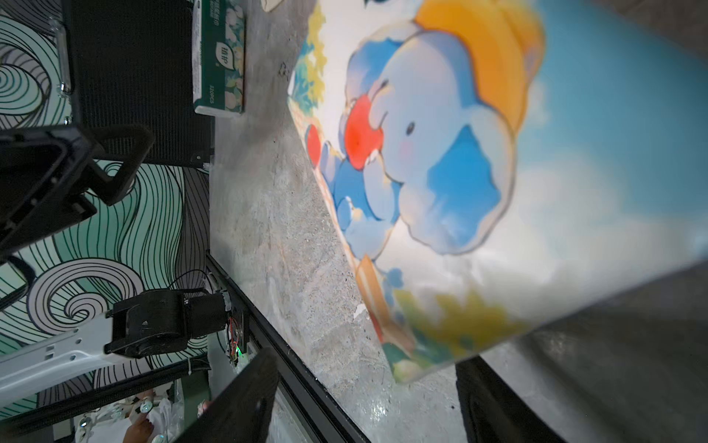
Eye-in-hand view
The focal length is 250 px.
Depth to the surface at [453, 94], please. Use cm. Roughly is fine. It's about 6 cm away.
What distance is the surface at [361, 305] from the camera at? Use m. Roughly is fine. It's 0.18 m away.
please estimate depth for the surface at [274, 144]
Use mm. Depth: 297 mm.
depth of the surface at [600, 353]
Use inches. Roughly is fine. Approximately 3 in.
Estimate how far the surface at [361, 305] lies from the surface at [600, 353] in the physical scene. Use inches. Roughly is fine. Around 5 in.
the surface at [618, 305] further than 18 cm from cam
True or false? False
